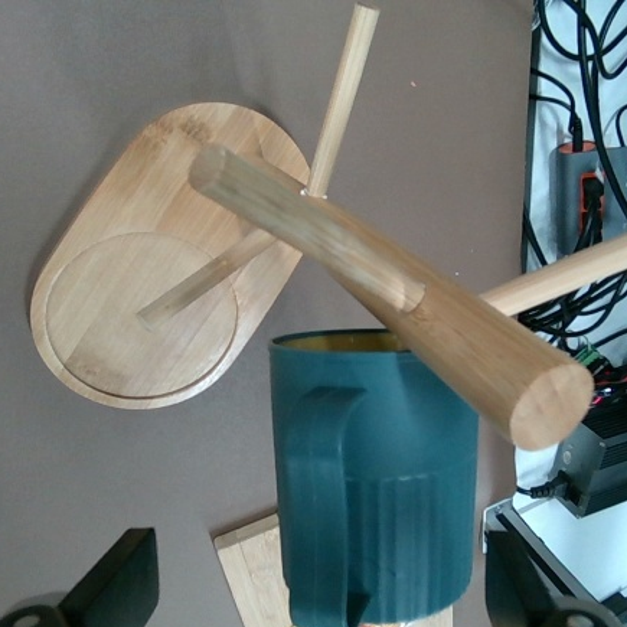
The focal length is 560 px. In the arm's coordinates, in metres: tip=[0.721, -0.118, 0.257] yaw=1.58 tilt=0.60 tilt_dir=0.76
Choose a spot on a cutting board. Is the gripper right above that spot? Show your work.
Cutting board: at (144, 229)
Spot straight below the gripper: (314, 550)
Offset right in the image ≈ -0.013 m
Offset up in the image ≈ 0.035 m
Image right, in the arm's axes = (cos(yaw), sin(yaw)) = (cos(1.58), sin(1.58)) = (-0.009, 1.000)
Image up, in the arm's axes = (-sin(yaw), cos(yaw)) = (-1.000, -0.009)
Move = offset right × image right + offset up × image up = -0.013 × (-0.009, 1.000) + 0.035 × (-1.000, -0.009) = (-0.035, -0.013) m
New position = tip + move = (0.721, -0.118) + (-0.035, -0.013) = (0.686, -0.131) m
Length of the move = √((-0.035)² + (-0.013)²) = 0.037 m
Lined up (within 0.02 m)? 0.037 ≥ 0.02, so no
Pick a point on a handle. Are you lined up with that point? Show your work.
Handle: at (314, 508)
Spot straight below the gripper: (314, 550)
Offset right in the image ≈ 0.002 m
Offset up in the image ≈ 0.013 m
Image right, in the arm's axes = (cos(yaw), sin(yaw)) = (cos(1.58), sin(1.58)) = (-0.009, 1.000)
Image up, in the arm's axes = (-sin(yaw), cos(yaw)) = (-1.000, -0.009)
Move = offset right × image right + offset up × image up = 0.002 × (-0.009, 1.000) + 0.013 × (-1.000, -0.009) = (-0.013, 0.002) m
New position = tip + move = (0.721, -0.118) + (-0.013, 0.002) = (0.708, -0.116) m
Length of the move = √((-0.013)² + 0.002²) = 0.013 m
Lined up (within 0.02 m)? 0.013 < 0.02, so yes
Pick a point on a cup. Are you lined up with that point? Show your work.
Cup: at (375, 438)
Spot straight below the gripper: (314, 550)
Offset right in the image ≈ 0.026 m
Offset up in the image ≈ 0.027 m
Image right, in the arm's axes = (cos(yaw), sin(yaw)) = (cos(1.58), sin(1.58)) = (-0.009, 1.000)
Image up, in the arm's axes = (-sin(yaw), cos(yaw)) = (-1.000, -0.009)
Move = offset right × image right + offset up × image up = 0.026 × (-0.009, 1.000) + 0.027 × (-1.000, -0.009) = (-0.027, 0.026) m
New position = tip + move = (0.721, -0.118) + (-0.027, 0.026) = (0.694, -0.092) m
Length of the move = √((-0.027)² + 0.026²) = 0.037 m
Lined up (within 0.02 m)? 0.037 ≥ 0.02, so no
